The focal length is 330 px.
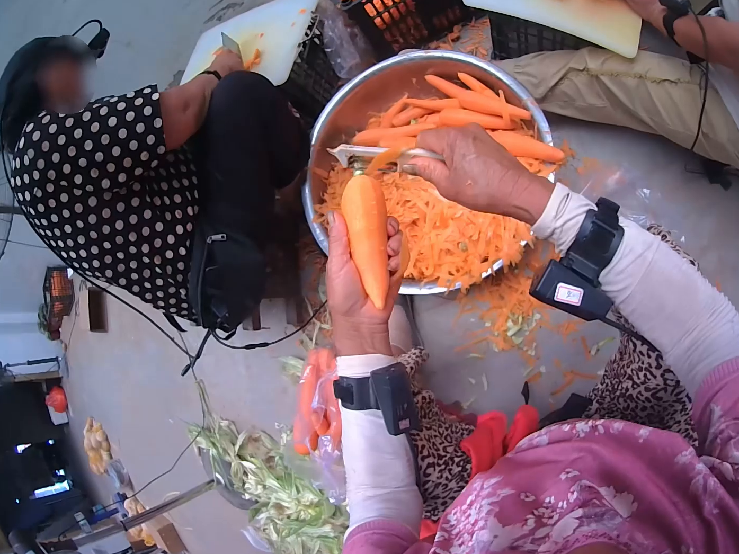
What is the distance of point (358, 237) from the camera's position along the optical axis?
1.034 ft

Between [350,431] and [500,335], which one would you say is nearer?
[350,431]

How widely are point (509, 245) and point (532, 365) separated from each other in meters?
0.306

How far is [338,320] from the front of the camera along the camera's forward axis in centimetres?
32.8

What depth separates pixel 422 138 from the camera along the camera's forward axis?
27.6 centimetres

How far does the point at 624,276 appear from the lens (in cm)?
20.0

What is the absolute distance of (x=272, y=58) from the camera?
0.654 m

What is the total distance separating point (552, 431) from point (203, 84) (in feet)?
2.427

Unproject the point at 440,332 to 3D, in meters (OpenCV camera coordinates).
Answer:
(0.169, 0.134, 0.760)

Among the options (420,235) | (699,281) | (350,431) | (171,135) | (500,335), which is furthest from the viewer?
(500,335)

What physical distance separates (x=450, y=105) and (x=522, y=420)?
0.664m

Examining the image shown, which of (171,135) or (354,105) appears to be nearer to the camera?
(171,135)

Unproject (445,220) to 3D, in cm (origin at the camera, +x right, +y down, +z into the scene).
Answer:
(13.9, -10.5, 58.1)

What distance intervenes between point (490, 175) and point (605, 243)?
10.9cm

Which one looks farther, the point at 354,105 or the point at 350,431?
the point at 354,105

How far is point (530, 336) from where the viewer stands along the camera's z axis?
664 millimetres

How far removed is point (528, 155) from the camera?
532 millimetres

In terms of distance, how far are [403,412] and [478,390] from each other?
50.0 centimetres

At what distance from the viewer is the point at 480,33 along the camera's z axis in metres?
0.691

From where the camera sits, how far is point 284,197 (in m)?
0.944

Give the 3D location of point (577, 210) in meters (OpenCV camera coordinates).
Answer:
(0.160, -0.052, 0.211)

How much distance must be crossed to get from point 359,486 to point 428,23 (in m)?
1.031

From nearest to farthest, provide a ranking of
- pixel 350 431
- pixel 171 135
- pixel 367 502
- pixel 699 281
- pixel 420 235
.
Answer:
pixel 699 281 → pixel 367 502 → pixel 350 431 → pixel 171 135 → pixel 420 235
